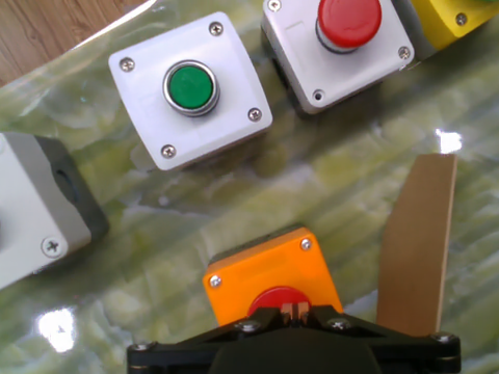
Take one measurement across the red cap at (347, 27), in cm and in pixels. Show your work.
Actual span ≈ 3.4 cm
Endpoints: (316, 27), (379, 27)
Span in pixels = 379 - 316 = 63 px
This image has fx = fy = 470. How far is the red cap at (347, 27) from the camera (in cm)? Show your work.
Distance from the camera = focal length · actual span / span in pixels = 470 · 3.4 / 63 = 25.4 cm
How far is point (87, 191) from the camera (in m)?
0.320
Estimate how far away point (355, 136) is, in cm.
34.9
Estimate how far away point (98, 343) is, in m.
0.331
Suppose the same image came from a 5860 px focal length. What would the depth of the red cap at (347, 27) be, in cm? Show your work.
Distance from the camera = focal length · actual span / span in pixels = 5860 · 3.4 / 63 = 316.3 cm
